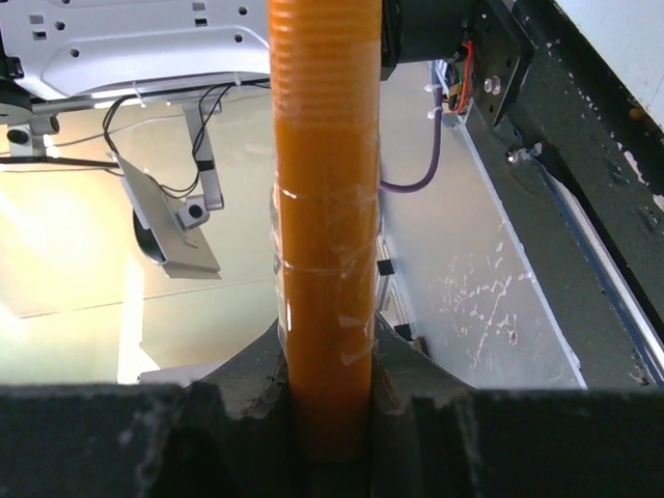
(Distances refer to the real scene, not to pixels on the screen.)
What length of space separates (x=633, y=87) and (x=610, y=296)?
0.112 m

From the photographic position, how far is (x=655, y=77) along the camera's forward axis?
20.6 cm

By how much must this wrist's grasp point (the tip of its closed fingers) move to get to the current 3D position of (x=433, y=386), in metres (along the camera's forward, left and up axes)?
(-0.075, -0.017, -0.005)

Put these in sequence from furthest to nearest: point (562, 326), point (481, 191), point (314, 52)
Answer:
point (481, 191), point (562, 326), point (314, 52)

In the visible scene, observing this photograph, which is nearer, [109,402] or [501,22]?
[109,402]

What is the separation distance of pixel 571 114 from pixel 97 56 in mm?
309

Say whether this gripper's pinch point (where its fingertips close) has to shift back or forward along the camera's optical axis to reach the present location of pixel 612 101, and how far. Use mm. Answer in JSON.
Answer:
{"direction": "forward", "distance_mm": 87}

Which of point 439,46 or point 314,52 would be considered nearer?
point 314,52

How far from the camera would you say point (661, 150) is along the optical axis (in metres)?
0.212

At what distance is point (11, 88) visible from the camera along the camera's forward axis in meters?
0.305

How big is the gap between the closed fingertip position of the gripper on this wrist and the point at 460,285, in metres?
0.354

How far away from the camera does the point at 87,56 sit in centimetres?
29.9

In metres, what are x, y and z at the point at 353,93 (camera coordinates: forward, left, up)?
(0.064, -0.003, 0.022)

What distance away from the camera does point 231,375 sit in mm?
82

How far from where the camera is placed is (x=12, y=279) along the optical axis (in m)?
1.486

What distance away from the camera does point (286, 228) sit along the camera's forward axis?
0.071 metres

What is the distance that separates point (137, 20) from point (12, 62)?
8.4cm

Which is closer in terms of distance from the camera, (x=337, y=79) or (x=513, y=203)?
(x=337, y=79)

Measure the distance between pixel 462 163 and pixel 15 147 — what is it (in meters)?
0.694

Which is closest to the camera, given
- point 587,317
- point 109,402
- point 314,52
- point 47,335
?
point 109,402

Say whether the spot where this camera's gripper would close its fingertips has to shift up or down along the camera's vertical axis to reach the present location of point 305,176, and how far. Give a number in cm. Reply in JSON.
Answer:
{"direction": "up", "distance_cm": 2.9}

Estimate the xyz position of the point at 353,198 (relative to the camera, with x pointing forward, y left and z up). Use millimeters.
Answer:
(69, -3, 8)

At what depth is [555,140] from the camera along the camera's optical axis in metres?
0.283

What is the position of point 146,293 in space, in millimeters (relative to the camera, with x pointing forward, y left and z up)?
(1616, 672, -160)

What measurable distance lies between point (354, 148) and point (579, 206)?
0.825 feet

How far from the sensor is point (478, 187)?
39.7 cm
